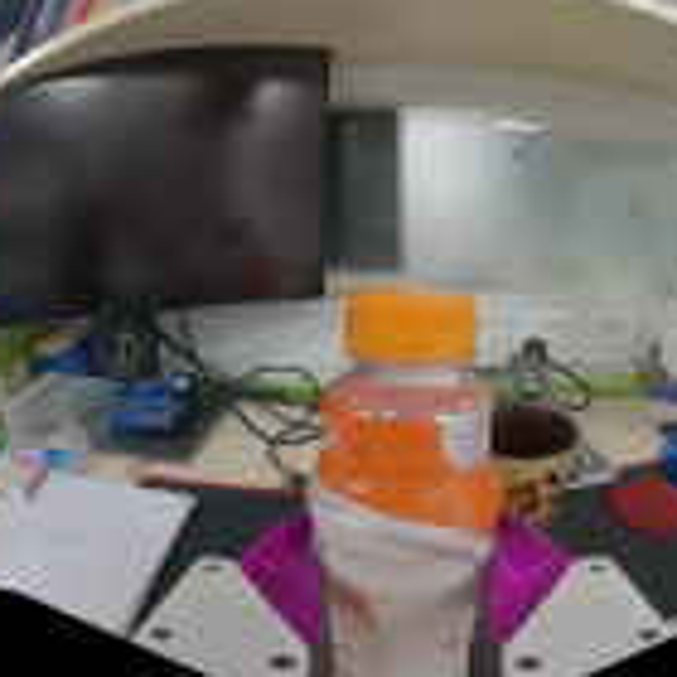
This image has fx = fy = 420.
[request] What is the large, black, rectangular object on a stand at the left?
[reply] It is a computer monitor.
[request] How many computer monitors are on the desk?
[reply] There is one computer monitor.
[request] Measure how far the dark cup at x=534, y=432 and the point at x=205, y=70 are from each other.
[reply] 19.9 inches
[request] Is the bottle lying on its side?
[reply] No, it is upright.
